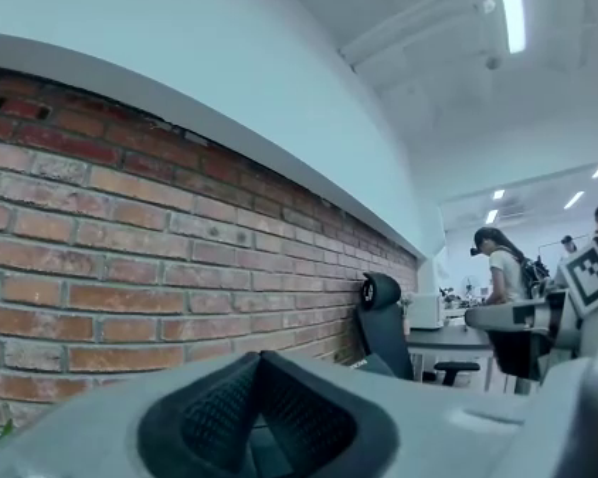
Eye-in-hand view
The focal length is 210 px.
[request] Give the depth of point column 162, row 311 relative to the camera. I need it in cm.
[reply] 36 cm
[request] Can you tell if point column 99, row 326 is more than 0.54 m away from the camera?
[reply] nope
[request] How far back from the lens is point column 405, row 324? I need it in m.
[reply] 1.38 m
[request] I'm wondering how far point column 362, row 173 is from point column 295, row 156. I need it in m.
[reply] 0.52 m
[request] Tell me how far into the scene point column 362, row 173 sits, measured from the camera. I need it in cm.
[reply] 100 cm
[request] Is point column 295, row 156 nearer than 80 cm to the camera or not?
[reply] yep
